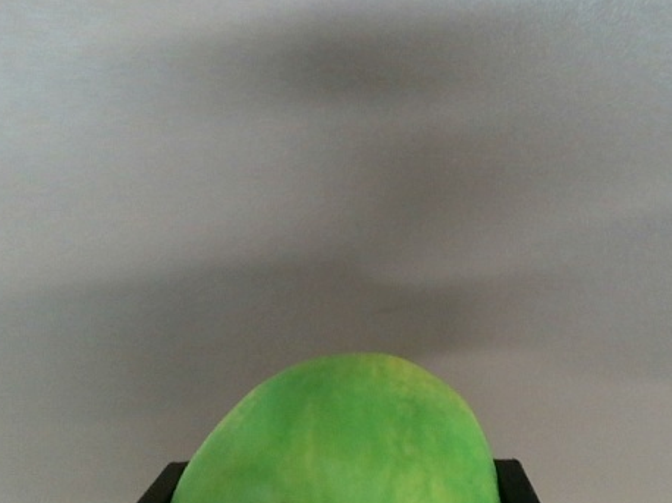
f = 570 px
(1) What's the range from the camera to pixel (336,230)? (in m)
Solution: It's 0.244 meters away.
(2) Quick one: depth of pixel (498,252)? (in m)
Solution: It's roughly 0.232 meters from the lens.
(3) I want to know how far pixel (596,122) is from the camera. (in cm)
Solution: Roughly 20.4 centimeters.
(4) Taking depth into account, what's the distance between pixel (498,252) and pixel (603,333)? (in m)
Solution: Estimated: 0.060 meters.
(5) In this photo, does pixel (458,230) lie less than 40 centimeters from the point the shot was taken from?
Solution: Yes
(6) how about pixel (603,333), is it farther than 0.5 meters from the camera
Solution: No
